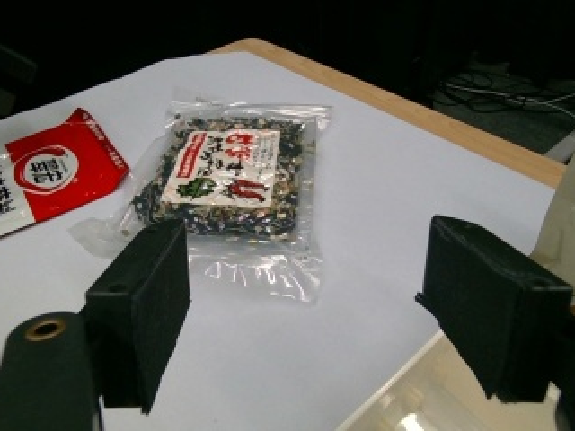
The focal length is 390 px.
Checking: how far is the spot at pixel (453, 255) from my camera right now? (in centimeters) About 8.8 centimeters.
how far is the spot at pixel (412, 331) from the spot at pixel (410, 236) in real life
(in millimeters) About 89 millimeters.
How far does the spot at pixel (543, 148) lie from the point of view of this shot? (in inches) About 59.9 inches.
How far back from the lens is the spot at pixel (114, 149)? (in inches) About 16.9 inches.
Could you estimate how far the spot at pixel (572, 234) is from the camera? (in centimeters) About 21.7 centimeters.
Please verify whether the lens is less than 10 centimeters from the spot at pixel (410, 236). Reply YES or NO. NO.
